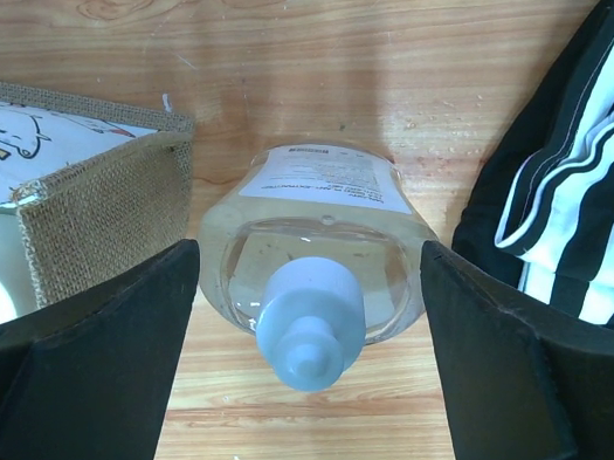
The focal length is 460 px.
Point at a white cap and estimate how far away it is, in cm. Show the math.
Pixel: (311, 328)
Edge pixels: (311, 258), (311, 391)
Apparent span = 391 − 258 = 133 px
Physical span ≈ 3.6 cm
Depth = focal length × physical span / apparent span = 460 × 3.6 / 133 = 12.5 cm
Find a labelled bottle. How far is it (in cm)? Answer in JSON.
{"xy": [311, 246], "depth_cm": 14.7}
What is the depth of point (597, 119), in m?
0.243
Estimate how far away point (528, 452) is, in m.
0.074
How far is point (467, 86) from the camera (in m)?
0.277
